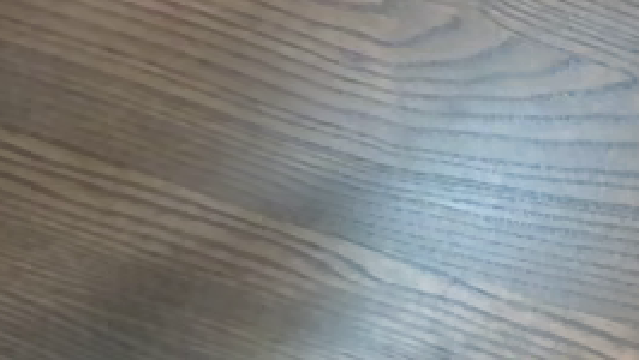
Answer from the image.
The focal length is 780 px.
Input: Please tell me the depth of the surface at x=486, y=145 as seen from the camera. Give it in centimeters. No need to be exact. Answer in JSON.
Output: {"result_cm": 38}
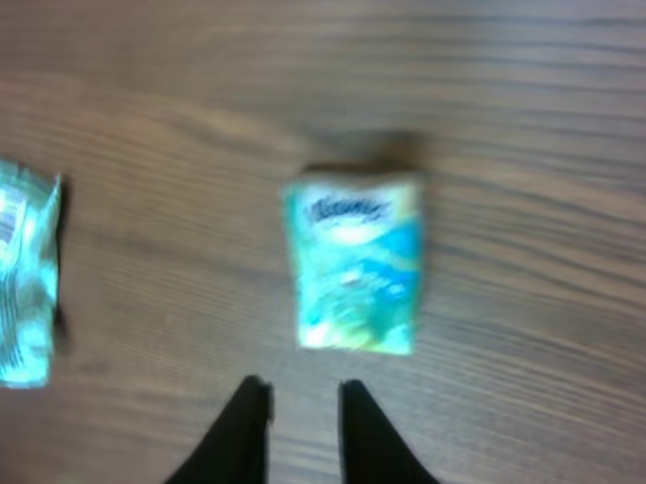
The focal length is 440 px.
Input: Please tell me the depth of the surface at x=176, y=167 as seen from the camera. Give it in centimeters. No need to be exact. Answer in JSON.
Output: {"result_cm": 21}
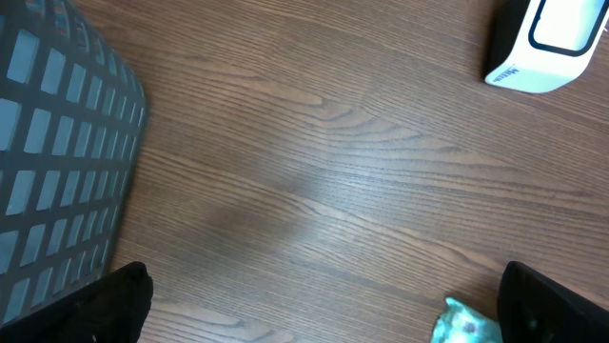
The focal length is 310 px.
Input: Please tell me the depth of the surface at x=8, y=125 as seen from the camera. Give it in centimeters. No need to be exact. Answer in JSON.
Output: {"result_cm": 16}
